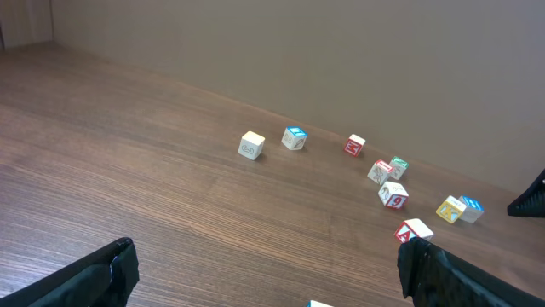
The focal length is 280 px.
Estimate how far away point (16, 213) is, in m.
0.250
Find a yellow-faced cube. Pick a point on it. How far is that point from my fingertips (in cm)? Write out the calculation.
Where the fingertips would meet: pixel (271, 252), depth ≈ 9.5 cm
Yellow-faced cube: pixel (451, 209), depth ≈ 45.1 cm
Forward = object depth - fingertip depth = 45.1 - 9.5 = 35.6 cm
Right of the fingertips ≈ 29.4 cm
Down from the fingertips ≈ 5.7 cm
Straight-line distance = sqrt(forward^2 + right^2 + down^2) = sqrt(35.6^2 + 29.4^2 + 5.7^2) = 46.5 cm
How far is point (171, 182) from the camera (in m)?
0.343
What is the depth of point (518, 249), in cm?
45.1
